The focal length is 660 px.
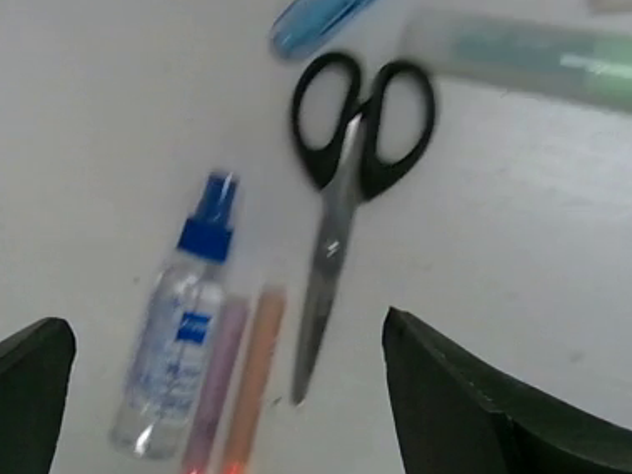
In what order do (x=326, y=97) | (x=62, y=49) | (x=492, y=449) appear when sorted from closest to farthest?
(x=492, y=449)
(x=326, y=97)
(x=62, y=49)

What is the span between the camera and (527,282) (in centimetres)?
28.3

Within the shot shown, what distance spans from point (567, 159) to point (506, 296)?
0.204 feet

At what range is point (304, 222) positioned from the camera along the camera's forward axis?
0.30 meters

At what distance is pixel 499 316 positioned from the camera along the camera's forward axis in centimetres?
28.4

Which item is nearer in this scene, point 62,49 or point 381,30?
point 381,30

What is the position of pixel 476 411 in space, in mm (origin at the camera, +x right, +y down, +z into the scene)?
(22, 24, 92)

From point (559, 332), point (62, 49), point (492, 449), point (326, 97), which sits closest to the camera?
point (492, 449)

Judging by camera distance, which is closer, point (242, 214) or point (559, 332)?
point (559, 332)

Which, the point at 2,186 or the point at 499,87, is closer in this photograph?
the point at 499,87

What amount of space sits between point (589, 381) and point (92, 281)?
0.23 m

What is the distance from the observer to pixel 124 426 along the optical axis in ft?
0.95

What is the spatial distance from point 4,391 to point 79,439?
9.00 inches

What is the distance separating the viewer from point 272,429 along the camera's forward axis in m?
0.30

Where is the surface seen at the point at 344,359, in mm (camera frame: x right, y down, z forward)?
(12, 54, 293)

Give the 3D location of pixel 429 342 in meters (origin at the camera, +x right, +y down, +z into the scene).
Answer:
(0.020, 0.019, 0.123)

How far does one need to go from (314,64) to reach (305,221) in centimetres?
7.1

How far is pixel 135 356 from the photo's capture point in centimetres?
28.0

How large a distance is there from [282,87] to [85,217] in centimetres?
11.6

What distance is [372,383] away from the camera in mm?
290

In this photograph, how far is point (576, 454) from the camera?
2.89 inches

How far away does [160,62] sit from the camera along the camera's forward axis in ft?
1.04

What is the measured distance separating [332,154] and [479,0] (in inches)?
3.60
